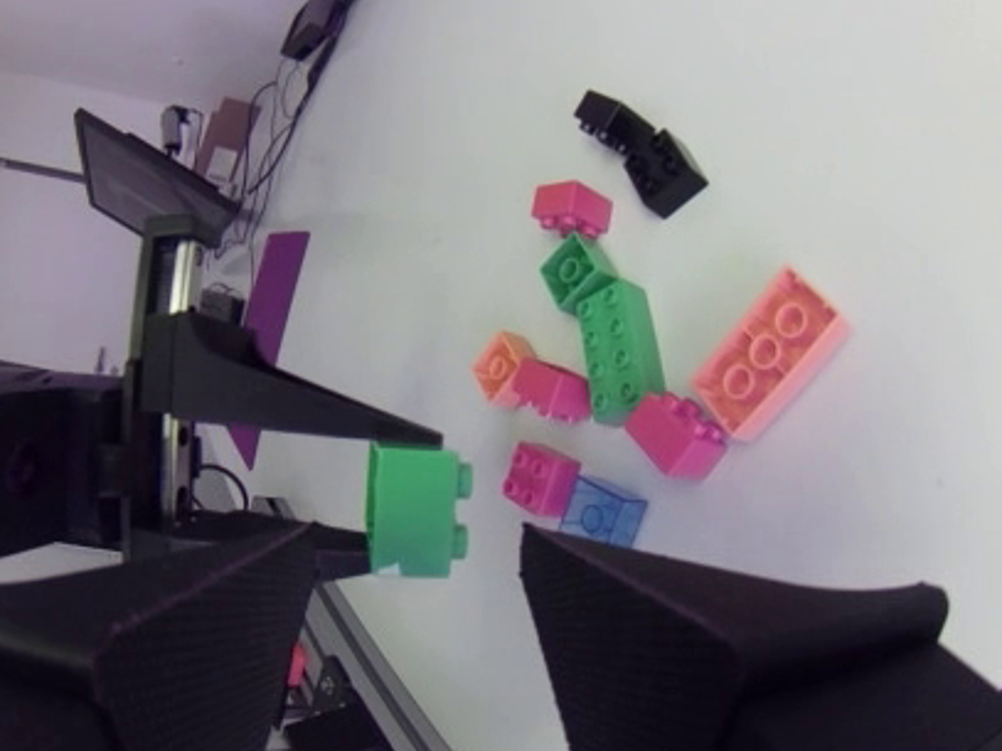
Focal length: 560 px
Q: Width of the held green brick located at (417, 510) greater than 0.01 m? Return a boolean.
A: True
Q: Find the real distance, not the image one, between the large orange brick located at (771, 350) and the pink brick located at (569, 210). (in m) A rough figure will do.
A: 0.13 m.
Q: Which one's further back, the pink brick located at (569, 210) or the held green brick located at (417, 510)?
A: The pink brick.
